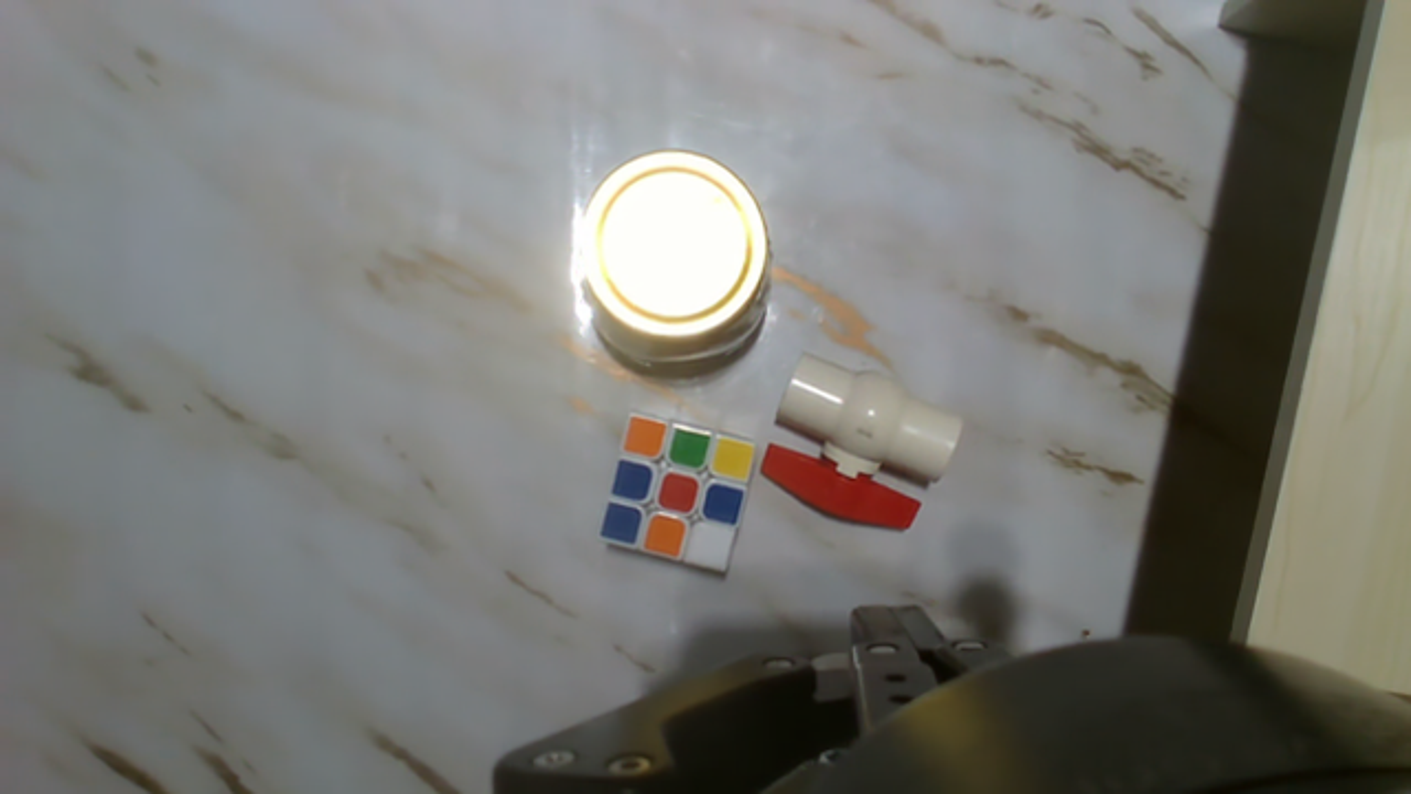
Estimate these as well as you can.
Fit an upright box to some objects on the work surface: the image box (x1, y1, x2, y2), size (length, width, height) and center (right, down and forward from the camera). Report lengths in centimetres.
1. jar with gold lid: [578, 150, 769, 368]; [7.4, 7.0, 9.1]; [-1.2, -5.1, 41.6] cm

